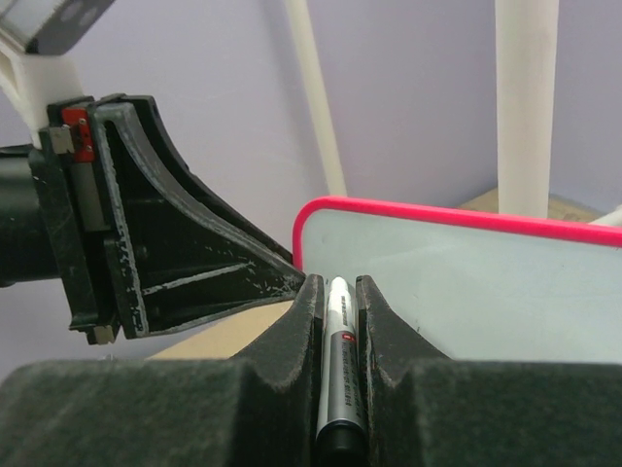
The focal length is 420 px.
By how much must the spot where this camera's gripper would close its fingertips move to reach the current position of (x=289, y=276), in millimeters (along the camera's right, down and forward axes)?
(-21, -7, 65)

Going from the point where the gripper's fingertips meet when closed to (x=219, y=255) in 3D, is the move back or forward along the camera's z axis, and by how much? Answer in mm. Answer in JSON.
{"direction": "forward", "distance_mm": 49}

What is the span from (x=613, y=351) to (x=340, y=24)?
0.524 meters

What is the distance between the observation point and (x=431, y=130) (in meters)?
0.665

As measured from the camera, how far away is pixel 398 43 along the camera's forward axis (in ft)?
1.943

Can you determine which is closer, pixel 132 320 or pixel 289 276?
pixel 132 320

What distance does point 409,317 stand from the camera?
0.193m

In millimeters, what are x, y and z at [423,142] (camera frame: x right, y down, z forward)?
(181, -146, 667)

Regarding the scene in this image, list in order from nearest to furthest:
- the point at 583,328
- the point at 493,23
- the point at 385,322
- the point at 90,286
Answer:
the point at 385,322, the point at 583,328, the point at 90,286, the point at 493,23

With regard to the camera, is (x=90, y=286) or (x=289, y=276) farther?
(x=289, y=276)

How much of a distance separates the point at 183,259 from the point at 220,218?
0.025 meters

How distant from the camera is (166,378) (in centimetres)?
3.4

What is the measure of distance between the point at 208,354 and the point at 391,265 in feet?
1.406

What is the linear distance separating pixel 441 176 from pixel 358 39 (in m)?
0.268

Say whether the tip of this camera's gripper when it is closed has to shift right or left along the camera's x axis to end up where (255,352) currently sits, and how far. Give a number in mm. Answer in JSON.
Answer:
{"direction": "left", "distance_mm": 21}

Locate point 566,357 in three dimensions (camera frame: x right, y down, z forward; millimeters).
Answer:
(96, 47, 151)

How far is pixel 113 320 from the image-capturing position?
0.605 feet

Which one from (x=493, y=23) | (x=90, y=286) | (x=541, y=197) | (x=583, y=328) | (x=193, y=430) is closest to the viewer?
(x=193, y=430)

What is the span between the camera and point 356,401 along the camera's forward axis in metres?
0.084

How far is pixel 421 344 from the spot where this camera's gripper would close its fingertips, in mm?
66

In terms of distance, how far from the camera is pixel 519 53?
17.6cm

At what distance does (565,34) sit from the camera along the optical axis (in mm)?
567

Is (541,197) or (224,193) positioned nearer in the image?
(541,197)

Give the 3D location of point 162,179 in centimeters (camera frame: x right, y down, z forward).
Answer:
(-5.9, -2.2, 17.5)

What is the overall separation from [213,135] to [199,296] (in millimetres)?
385

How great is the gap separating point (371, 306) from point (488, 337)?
0.287ft

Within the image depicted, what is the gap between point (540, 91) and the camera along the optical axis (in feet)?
0.595
